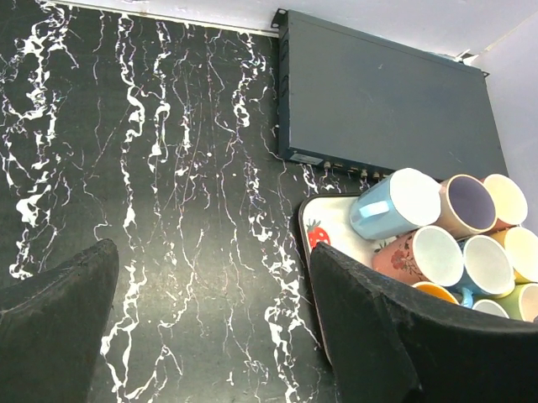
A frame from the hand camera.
Input: Tell me: right or left, which direction moves the gripper away from the mug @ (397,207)?
A. right
B. left
Output: B.
Input: Would a straight-line move of 22 cm from the gripper's fingertips be enough to reach the handle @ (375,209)?
A. No
B. Yes
Output: A.
Input: Does moving the gripper forward 50 cm result in the fingertips stopping short of the mug?
A. No
B. Yes
Output: A.
